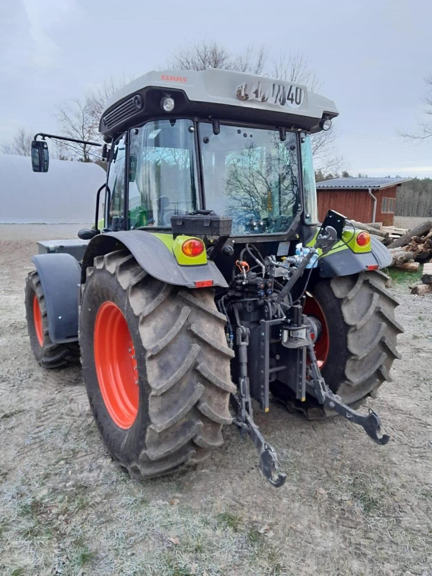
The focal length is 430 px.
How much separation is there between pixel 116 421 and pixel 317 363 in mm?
1508

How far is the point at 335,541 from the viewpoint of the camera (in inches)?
86.4

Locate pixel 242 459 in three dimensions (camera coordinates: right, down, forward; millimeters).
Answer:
(177, 1135, 2840)

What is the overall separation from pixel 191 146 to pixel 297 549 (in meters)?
2.38

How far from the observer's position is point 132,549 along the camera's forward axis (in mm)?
2143

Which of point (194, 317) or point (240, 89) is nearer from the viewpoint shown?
point (194, 317)

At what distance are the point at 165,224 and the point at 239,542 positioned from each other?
1.88 m

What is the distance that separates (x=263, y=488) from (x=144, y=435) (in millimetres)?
824

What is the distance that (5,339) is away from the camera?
550 centimetres

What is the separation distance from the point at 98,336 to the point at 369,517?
6.69 feet

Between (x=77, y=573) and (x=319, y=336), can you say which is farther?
(x=319, y=336)

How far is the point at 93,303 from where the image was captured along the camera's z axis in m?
2.91

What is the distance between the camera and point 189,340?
2.27 metres

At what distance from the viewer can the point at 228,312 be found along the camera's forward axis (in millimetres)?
2955

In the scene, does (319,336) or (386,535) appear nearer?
(386,535)

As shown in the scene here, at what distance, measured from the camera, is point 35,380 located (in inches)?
166

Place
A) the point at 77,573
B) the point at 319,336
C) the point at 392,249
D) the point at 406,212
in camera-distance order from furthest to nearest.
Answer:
the point at 406,212 > the point at 392,249 > the point at 319,336 > the point at 77,573

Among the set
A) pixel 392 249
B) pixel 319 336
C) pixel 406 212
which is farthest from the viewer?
pixel 406 212

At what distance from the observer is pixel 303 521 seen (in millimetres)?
2318

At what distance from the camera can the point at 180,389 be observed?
7.38 feet

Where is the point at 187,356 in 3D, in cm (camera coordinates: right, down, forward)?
(-15, 36, 223)

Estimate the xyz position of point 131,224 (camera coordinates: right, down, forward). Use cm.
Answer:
(-63, -47, 318)

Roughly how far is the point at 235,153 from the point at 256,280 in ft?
2.94
